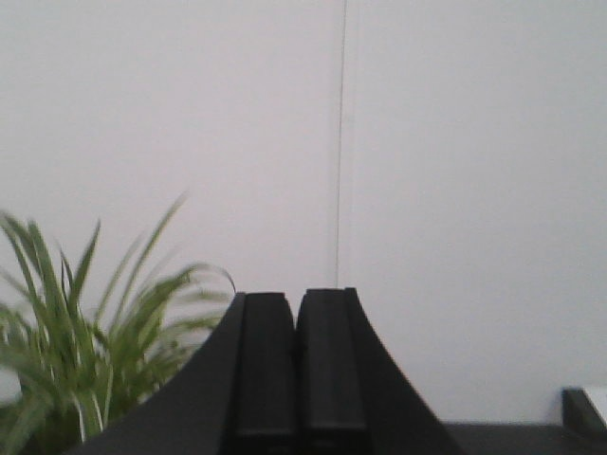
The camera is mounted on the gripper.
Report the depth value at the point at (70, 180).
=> Depth: 0.911 m.
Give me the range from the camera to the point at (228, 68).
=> That's 0.935 m.
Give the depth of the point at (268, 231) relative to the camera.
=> Roughly 0.929 m.
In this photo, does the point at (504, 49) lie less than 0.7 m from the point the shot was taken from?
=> no
